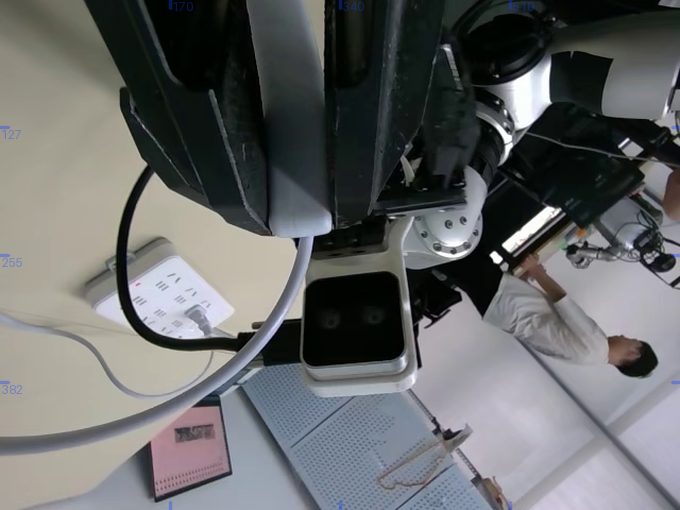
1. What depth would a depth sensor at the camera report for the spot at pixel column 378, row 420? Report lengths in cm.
127.1 cm
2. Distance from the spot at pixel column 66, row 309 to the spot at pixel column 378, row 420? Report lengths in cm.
106.6 cm
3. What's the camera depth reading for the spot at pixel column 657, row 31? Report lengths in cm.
26.3 cm
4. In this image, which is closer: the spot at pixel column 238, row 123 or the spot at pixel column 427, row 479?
The spot at pixel column 238, row 123
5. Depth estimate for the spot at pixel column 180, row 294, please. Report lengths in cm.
40.4 cm
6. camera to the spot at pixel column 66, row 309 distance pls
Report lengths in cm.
37.2 cm
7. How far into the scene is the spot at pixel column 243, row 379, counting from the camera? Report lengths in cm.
114.0 cm
